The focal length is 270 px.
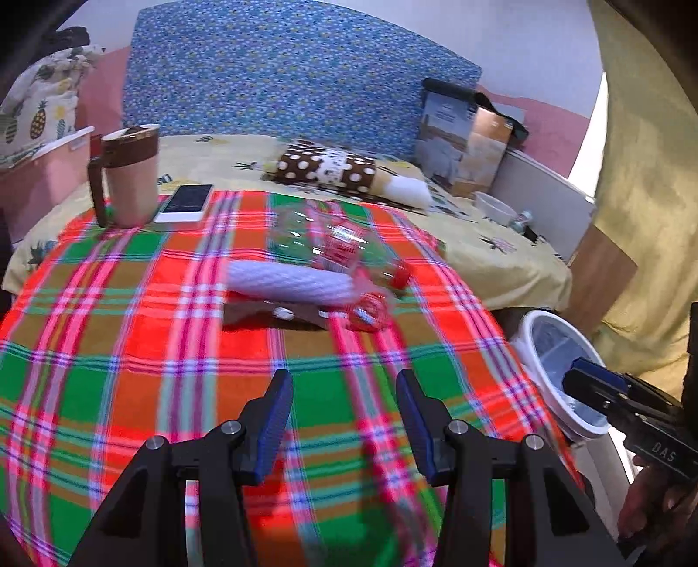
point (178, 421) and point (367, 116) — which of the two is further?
point (367, 116)

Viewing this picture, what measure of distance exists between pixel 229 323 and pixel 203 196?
259 mm

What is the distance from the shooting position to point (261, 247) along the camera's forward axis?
0.290 m

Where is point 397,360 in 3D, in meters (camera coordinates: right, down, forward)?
(0.043, 0.047, 0.226)

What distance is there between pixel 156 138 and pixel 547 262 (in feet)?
3.957

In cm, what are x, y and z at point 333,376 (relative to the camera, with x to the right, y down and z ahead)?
(-1.0, 5.3, 20.0)

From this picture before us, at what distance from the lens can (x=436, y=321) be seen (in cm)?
27.6

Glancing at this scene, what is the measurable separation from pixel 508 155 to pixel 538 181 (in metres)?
0.249

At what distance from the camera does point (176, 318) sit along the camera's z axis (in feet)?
0.638

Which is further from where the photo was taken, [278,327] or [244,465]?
[278,327]

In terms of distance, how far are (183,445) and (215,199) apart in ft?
1.301

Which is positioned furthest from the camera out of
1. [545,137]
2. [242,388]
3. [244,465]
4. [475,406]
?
[545,137]

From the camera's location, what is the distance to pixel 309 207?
1.237 ft

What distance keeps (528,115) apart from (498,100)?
0.274 metres

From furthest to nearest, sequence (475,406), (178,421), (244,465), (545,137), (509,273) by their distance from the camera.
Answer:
(545,137) → (509,273) → (475,406) → (178,421) → (244,465)

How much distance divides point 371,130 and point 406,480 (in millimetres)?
1522

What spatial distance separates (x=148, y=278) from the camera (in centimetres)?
21.3

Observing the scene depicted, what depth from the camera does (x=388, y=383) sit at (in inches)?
8.14

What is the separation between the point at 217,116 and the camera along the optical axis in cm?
94.8

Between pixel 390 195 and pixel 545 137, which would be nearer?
pixel 390 195

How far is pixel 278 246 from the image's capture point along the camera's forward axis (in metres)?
0.302

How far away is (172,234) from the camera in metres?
0.270

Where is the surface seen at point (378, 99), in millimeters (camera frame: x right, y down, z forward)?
(167, -1090, 1101)
